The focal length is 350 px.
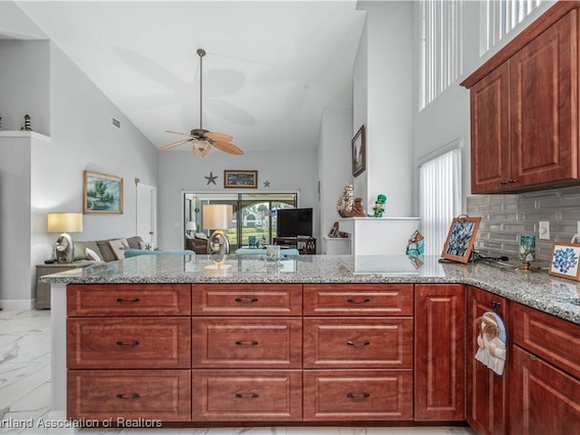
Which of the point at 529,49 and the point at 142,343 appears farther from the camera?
the point at 142,343

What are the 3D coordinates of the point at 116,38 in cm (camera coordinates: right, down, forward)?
(-241, -250, 504)

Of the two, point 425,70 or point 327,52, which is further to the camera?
point 327,52

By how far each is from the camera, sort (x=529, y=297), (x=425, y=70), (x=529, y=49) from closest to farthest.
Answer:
(x=529, y=297)
(x=529, y=49)
(x=425, y=70)

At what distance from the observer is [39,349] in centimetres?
336

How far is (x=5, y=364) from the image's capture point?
3056 millimetres

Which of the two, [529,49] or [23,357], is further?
[23,357]

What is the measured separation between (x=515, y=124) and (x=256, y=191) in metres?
7.41

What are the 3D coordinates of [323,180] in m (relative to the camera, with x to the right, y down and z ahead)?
(0.65, -0.72, 6.84)

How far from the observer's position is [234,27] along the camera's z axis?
4727 mm

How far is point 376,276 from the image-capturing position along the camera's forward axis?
6.14 feet

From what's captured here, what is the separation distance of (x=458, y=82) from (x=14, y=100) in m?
5.52

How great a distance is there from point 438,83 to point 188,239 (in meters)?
7.17

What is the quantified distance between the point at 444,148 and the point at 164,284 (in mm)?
2593

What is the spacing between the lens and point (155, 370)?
1921 millimetres

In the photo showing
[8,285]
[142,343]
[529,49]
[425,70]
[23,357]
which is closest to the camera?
[529,49]

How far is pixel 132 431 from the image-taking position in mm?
1975

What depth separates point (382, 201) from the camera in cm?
396

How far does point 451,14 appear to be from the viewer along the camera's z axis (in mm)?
3120

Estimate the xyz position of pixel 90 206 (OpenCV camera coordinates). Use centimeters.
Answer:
(-333, -18, 607)

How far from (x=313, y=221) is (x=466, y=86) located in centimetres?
638

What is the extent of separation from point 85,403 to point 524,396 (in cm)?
213

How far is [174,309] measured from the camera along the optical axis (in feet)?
6.26
